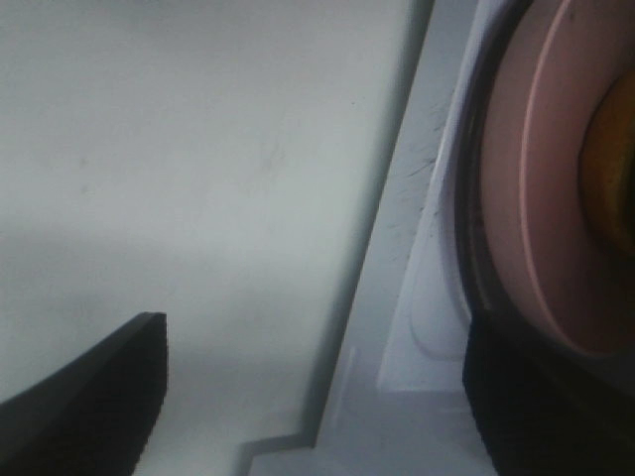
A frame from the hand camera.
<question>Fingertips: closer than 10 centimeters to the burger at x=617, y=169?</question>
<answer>No.</answer>
